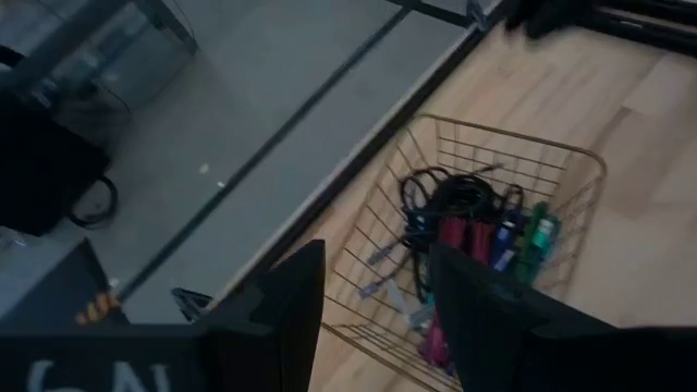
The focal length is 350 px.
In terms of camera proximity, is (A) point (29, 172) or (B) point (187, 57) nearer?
(A) point (29, 172)

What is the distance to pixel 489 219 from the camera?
429 millimetres

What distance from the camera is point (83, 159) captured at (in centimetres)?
204.3

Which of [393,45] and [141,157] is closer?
[393,45]

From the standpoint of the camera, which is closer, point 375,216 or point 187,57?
point 375,216

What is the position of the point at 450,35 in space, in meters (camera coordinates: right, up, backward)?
(0.520, 0.857, -1.832)

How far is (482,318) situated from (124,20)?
314.9 centimetres

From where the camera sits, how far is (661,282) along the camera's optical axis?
395mm

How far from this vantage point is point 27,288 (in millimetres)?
1911

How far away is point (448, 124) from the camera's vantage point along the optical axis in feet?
1.888

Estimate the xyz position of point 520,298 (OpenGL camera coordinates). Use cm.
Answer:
(3.3, -2.0, -6.9)

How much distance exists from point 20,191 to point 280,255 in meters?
2.086

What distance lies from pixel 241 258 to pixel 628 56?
1.478m

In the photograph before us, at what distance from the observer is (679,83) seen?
489 millimetres

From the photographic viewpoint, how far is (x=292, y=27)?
226.2 cm

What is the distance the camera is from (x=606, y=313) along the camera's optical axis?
39.9cm

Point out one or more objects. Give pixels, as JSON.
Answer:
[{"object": "basket", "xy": [478, 250]}]

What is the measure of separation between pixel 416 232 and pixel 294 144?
1.417 m
